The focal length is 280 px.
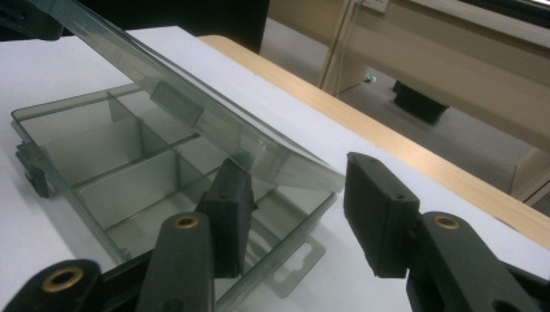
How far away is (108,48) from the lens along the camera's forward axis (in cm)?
12.3

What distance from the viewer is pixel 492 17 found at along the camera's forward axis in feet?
3.546

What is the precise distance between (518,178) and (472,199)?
156.8 cm

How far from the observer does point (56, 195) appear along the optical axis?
19.6 centimetres

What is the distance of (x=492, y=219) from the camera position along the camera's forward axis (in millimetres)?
276

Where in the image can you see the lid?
(196, 98)

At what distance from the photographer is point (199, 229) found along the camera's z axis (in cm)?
6.4

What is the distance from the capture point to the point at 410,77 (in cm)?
142.5

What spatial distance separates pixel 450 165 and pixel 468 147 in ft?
5.519

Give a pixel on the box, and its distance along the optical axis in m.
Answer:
(97, 148), 0.204 m

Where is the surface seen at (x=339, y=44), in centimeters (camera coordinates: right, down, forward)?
(35.9, -61.8, 156.8)

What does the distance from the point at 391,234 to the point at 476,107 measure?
1.538m

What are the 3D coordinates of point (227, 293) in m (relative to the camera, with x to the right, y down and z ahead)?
(-0.022, 0.063, 0.130)

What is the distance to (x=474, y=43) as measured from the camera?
1192mm

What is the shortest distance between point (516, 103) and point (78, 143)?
1546 mm

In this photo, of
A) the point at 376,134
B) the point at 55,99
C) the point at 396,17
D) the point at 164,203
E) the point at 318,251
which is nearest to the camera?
the point at 318,251

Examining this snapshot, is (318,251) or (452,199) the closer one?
(318,251)

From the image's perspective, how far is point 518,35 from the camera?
106.0cm

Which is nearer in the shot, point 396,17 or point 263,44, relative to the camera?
point 396,17
